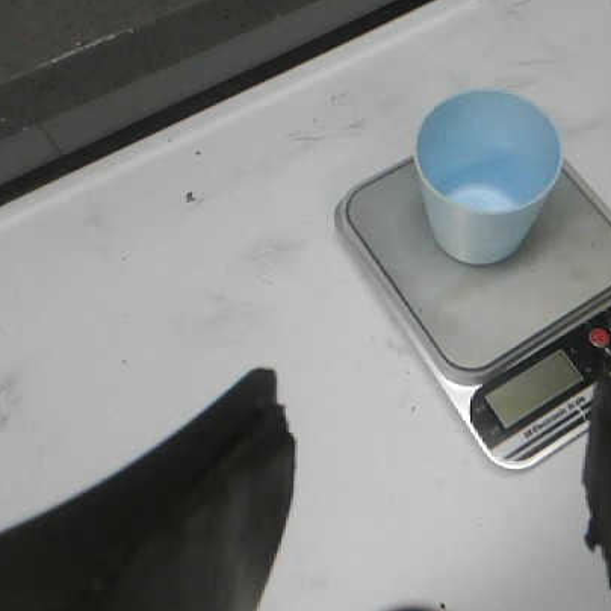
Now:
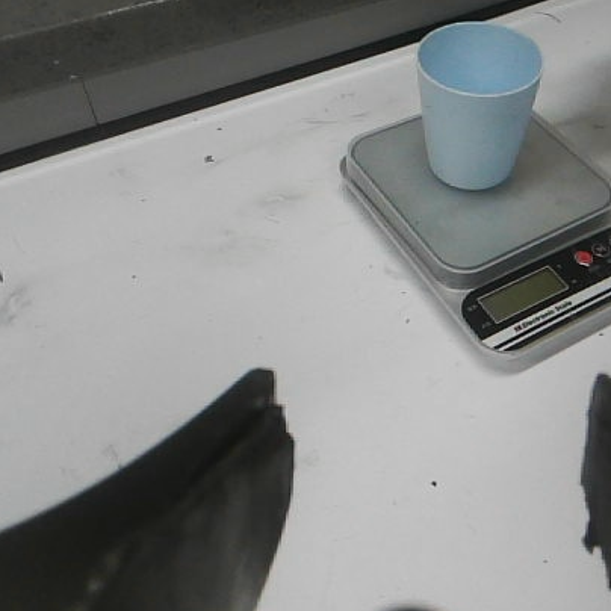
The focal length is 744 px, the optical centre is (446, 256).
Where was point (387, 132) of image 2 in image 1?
[385, 180]
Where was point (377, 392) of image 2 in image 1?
[384, 502]
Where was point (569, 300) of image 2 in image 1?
[582, 394]
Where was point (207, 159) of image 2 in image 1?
[188, 197]
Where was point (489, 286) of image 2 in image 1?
[498, 379]
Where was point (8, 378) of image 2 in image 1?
[10, 497]
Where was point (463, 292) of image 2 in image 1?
[471, 390]
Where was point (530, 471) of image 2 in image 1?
[538, 591]
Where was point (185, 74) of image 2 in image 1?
[152, 94]
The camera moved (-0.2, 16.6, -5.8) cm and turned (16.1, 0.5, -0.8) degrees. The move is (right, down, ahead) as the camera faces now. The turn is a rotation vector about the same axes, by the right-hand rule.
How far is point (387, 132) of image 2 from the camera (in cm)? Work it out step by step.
Match in image 1: (385, 180)
Lens distortion: small
With the camera's turn undone = (385, 180) rotated by (-16.1, -0.5, 0.8) degrees = (377, 390)
Parallax in y = 390 − 132 = 258 px
Pixels from centre = 390 − 256 = 134 px
Depth = (focal length × move down − pixels from centre × move ahead) ÷ parallax = (744 × 16.6 − 134 × (-5.8)) ÷ 258 = (12350.4 − (-777.2)) ÷ 258 = 13127.6 ÷ 258 = 50.9 cm
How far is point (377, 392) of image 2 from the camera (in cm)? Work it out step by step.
Match in image 1: (384, 502)
Lens distortion: small
With the camera's turn undone = (384, 502) rotated by (-16.1, -0.5, 0.8) degrees = (362, 765)
Parallax in y = 765 − 392 = 373 px
Pixels from centre = 765 − 256 = 509 px
Depth = (focal length × move down − pixels from centre × move ahead) ÷ parallax = (744 × 16.6 − 509 × (-5.8)) ÷ 373 = (12350.4 − (-2952.2)) ÷ 373 = 15302.6 ÷ 373 = 41.0 cm
